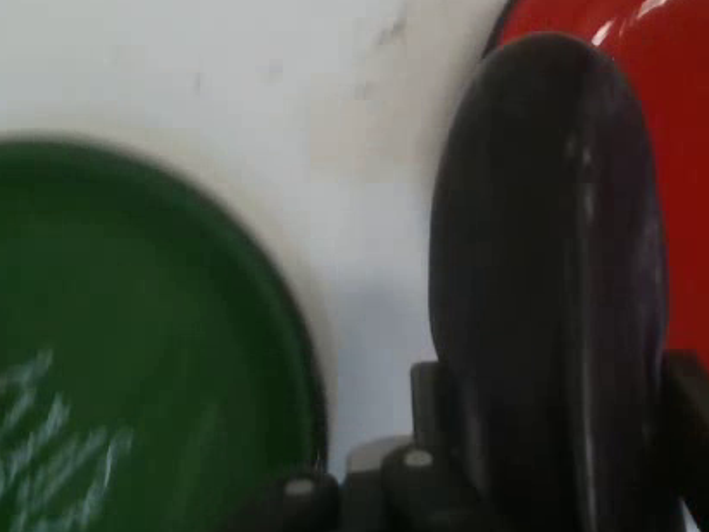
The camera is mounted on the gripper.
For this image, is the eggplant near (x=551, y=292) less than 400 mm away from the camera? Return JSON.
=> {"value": true}
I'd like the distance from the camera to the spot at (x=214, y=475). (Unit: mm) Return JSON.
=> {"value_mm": 350}
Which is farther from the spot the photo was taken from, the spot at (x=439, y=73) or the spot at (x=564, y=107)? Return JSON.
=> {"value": "spot at (x=439, y=73)"}
